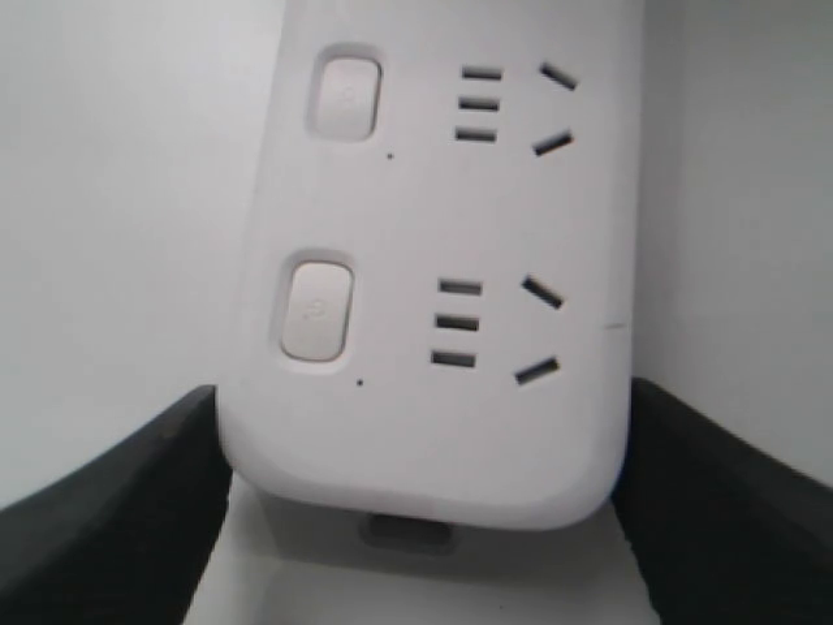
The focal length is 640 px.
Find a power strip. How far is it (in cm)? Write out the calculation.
Location: (430, 354)
Edge pixels: (246, 252), (631, 266)
Span in the image = √((631 − 246)² + (266 − 252)²) = 385 px
Physical span ≈ 6.9 cm
Distance from the camera = focal length × physical span / span in the image = 640 × 6.9 / 385 = 11.5 cm
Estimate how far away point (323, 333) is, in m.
0.11
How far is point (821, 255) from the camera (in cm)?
14.1
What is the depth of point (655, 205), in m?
0.15
